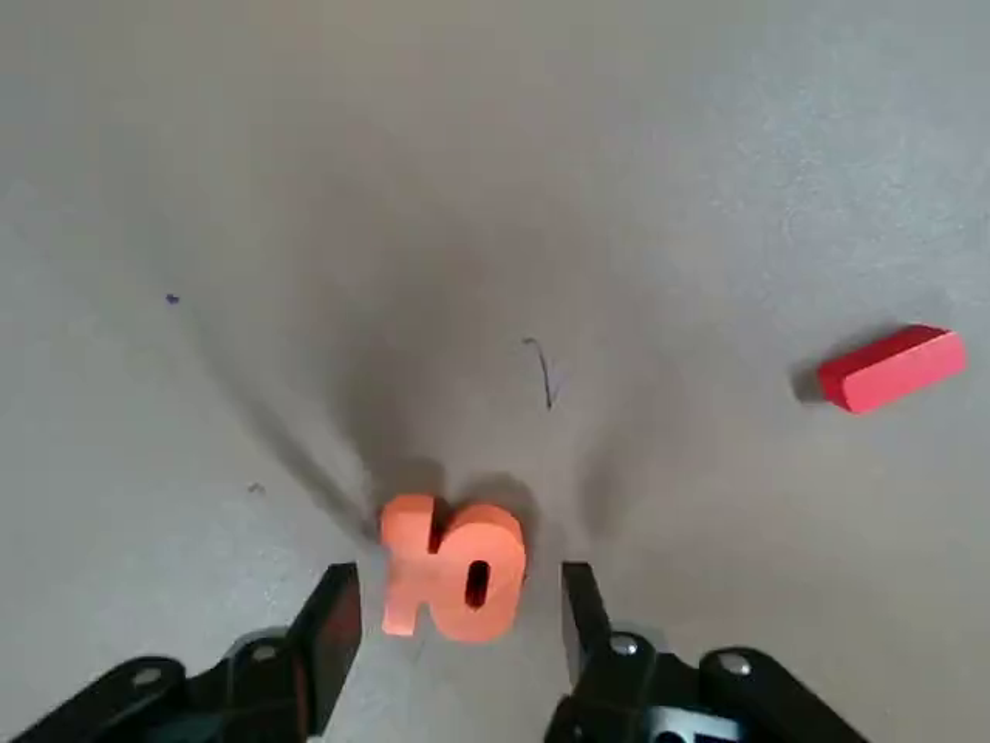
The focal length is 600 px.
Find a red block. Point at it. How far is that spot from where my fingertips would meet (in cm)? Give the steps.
Where the fingertips would meet: at (464, 584), depth ≈ 15.6 cm
Red block: at (863, 380), depth ≈ 15.5 cm
Forward = object depth - fingertip depth = 15.5 - 15.6 = -0.1 cm
Right of the fingertips ≈ 10.4 cm
Down from the fingertips ≈ -5.3 cm
Straight-line distance = sqrt(forward^2 + right^2 + down^2) = sqrt((-0.1)^2 + 10.4^2 + (-5.3)^2) = 11.7 cm
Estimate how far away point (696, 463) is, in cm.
16.9
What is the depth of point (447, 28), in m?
0.142
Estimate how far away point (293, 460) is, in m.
0.164
